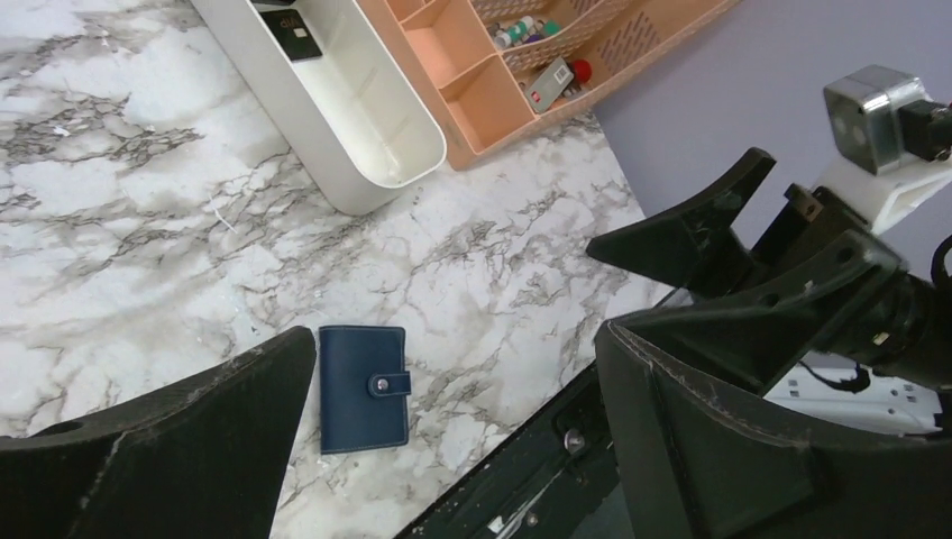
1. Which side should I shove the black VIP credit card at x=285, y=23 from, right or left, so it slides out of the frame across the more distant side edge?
left
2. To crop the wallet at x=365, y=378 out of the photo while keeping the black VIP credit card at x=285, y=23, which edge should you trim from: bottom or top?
bottom
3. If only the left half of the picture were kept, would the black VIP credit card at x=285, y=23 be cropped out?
no
